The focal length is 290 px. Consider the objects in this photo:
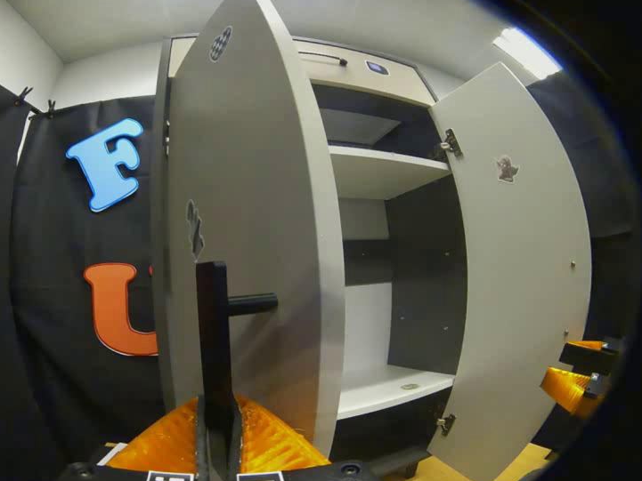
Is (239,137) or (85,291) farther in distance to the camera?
(85,291)

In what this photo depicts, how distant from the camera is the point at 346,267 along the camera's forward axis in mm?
678

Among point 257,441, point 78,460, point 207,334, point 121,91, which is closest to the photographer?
point 257,441

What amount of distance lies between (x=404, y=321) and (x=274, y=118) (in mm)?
640

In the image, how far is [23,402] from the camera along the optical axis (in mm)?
271

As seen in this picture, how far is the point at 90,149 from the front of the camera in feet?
1.932

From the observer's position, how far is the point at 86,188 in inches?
22.57

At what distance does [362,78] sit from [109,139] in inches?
27.98

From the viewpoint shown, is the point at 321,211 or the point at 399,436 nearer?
the point at 321,211

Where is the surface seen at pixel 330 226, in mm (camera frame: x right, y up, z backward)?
(4, 7, -124)

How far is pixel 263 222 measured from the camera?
0.489 ft

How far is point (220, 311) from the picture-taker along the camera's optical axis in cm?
11.0

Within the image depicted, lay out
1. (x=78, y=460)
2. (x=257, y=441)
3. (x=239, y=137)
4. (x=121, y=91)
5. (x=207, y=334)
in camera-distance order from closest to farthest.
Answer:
(x=257, y=441)
(x=207, y=334)
(x=239, y=137)
(x=78, y=460)
(x=121, y=91)

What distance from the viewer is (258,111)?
156 millimetres

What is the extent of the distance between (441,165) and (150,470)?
0.567 meters

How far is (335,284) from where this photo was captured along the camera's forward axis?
0.394ft

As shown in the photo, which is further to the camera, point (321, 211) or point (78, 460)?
point (78, 460)

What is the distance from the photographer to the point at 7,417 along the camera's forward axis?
19.7cm

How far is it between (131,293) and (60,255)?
0.767 ft

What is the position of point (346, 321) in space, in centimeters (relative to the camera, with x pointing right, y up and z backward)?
(7.1, -21.7, -66.7)

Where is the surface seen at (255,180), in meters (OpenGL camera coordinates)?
(-0.036, 0.039, -0.156)

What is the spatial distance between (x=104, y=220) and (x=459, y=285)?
0.847m

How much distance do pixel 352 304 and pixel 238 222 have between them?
1.819ft
